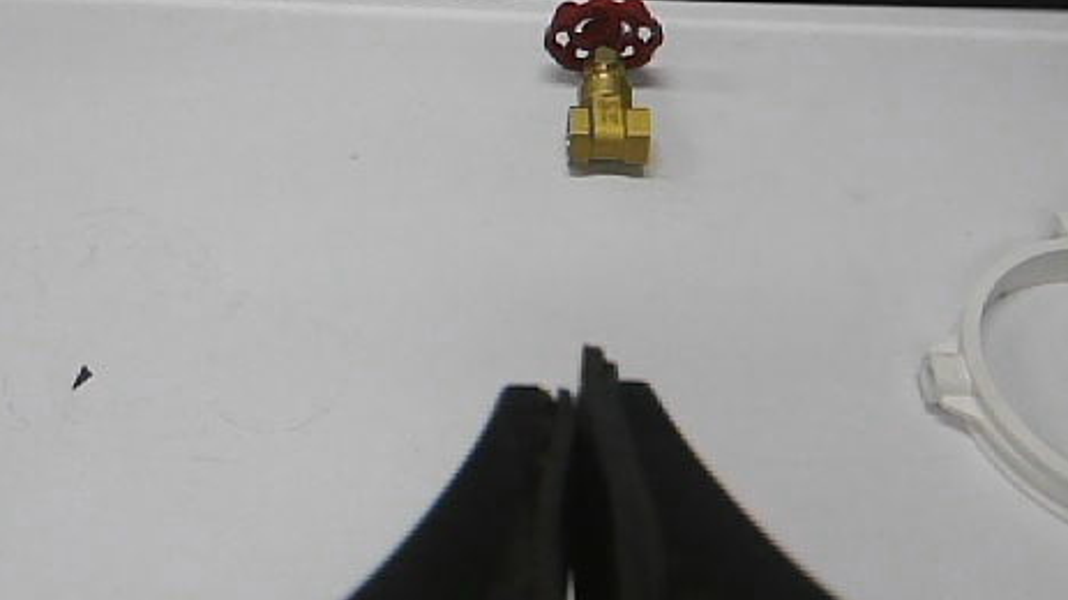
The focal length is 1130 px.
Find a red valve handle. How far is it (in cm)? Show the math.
Location: (593, 24)
Edges: (544, 33), (660, 28)
Span in pixels = √((660 - 544)² + (33 - 28)²) = 116 px
Real span ≈ 5.1 cm
Depth = focal length × real span / span in pixels = 1130 × 5.1 / 116 = 49.7 cm
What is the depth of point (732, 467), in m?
0.385
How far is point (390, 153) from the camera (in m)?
0.479
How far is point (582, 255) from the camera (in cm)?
44.7
